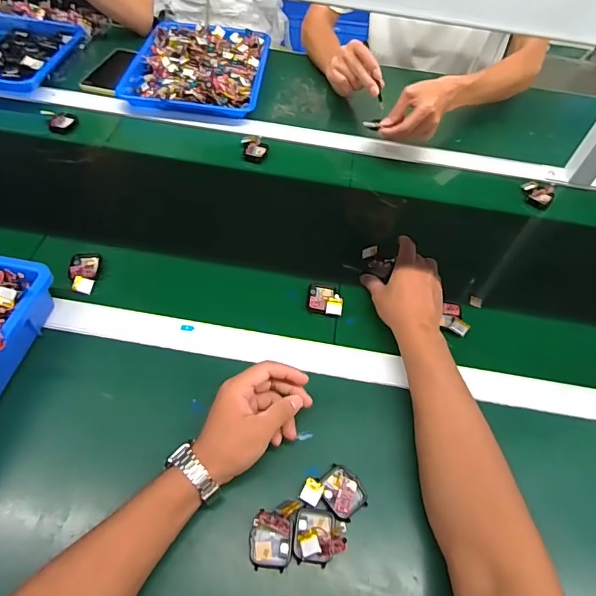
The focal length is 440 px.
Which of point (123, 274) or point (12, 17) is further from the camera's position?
point (12, 17)

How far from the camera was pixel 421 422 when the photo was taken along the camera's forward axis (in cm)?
43.4

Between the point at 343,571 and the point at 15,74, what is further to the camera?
the point at 15,74

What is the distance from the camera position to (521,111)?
83.0cm

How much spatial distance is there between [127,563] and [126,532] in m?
0.022

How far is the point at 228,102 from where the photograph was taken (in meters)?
0.761

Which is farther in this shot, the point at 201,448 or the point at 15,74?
the point at 15,74

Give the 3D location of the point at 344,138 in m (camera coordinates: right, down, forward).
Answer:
(0.079, -0.271, 0.741)

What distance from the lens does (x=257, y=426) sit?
40.1 centimetres

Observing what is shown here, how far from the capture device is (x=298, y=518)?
1.345 ft

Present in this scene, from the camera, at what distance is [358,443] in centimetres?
46.5

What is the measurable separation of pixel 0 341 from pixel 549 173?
836 millimetres

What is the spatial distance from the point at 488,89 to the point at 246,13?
98.3 cm

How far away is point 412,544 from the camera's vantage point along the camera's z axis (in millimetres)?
415

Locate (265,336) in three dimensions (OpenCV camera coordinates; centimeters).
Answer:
(-4.0, 4.8, 54.2)

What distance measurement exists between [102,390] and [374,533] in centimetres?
31.7

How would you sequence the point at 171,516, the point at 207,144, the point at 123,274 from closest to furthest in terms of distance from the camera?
the point at 171,516, the point at 123,274, the point at 207,144

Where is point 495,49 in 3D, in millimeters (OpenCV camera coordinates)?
(412, -516, 905)

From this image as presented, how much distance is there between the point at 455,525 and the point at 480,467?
53 mm

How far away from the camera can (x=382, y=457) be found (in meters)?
0.459

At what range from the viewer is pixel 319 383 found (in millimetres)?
497

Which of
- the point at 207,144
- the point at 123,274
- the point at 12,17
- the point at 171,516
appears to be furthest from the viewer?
the point at 12,17

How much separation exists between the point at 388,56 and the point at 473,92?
32.0cm
